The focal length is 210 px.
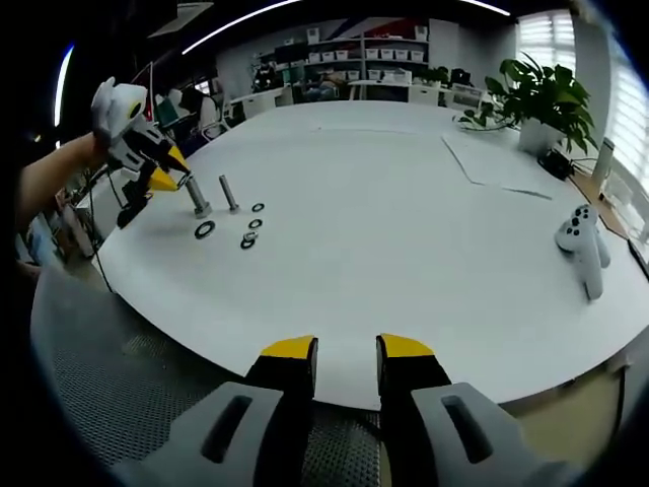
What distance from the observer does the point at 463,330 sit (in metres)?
0.143

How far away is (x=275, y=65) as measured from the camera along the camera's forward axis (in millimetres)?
3384

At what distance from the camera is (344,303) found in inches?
6.86

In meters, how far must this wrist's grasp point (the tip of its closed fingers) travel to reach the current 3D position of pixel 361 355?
0.033

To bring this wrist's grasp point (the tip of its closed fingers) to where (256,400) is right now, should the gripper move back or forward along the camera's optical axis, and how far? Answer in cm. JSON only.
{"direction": "back", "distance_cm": 7.7}

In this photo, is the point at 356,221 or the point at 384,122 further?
the point at 384,122

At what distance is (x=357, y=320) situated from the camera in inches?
6.41

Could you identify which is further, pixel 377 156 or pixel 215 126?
pixel 215 126

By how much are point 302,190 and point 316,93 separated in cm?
417.8

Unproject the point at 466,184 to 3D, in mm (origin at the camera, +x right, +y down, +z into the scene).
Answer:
(210, -93, 295)

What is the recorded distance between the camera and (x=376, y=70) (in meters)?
3.678

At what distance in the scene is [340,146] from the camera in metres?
0.425

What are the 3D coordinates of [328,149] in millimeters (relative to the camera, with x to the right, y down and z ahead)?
(-21, -191, 417)

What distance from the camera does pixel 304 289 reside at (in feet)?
0.617

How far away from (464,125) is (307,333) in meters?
0.701

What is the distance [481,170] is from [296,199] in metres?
0.340

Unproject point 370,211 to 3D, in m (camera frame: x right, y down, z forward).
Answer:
(0.040, -0.036, 0.257)

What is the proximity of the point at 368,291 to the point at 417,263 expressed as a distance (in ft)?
0.189

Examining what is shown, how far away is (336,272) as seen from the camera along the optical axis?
0.199 metres

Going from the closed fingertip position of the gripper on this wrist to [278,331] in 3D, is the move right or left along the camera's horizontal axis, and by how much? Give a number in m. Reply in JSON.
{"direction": "left", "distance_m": 0.061}

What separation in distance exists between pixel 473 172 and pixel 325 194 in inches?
10.66

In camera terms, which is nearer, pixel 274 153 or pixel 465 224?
pixel 465 224

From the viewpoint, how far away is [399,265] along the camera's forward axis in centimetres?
19.8

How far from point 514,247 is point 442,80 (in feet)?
11.208

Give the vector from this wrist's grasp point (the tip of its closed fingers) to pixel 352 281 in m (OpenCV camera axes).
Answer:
(0.002, -0.019, 0.063)

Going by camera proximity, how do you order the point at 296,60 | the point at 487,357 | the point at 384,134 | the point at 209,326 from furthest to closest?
1. the point at 296,60
2. the point at 384,134
3. the point at 209,326
4. the point at 487,357

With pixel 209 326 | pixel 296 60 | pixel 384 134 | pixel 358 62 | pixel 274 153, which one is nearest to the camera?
pixel 209 326
